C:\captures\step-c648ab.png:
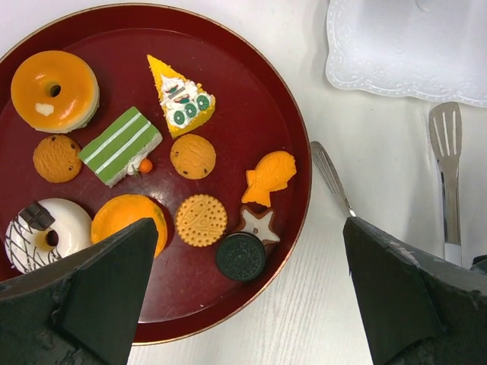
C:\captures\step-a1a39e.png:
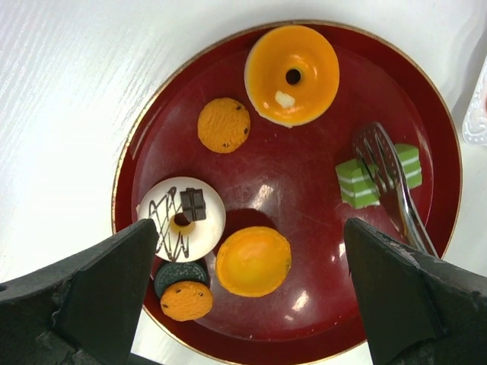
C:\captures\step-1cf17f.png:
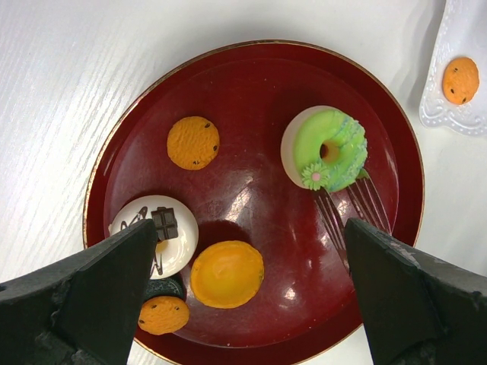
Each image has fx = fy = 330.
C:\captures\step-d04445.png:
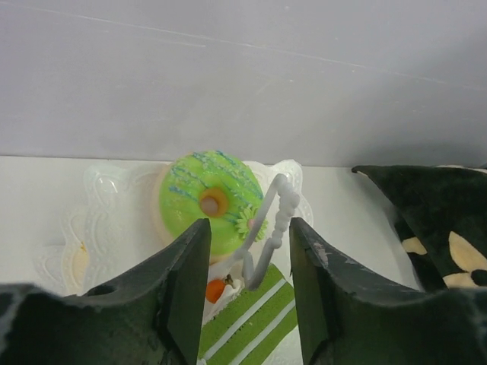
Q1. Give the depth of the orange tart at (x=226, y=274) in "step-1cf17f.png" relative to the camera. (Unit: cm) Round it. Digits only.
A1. 27

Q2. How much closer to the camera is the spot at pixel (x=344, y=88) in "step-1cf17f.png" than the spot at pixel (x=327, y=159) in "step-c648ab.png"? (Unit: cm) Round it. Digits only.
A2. 5

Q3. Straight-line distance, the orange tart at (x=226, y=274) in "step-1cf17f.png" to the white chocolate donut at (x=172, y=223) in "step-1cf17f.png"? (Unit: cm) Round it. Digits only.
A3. 7

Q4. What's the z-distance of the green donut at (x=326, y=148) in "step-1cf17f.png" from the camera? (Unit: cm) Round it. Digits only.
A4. 26

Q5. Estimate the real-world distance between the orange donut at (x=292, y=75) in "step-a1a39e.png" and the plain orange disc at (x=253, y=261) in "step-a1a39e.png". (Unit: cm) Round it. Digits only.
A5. 15

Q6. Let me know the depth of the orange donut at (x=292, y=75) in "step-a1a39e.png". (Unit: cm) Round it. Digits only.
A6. 23

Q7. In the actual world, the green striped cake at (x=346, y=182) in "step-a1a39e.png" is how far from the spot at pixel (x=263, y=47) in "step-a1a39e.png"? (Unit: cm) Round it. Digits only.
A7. 13

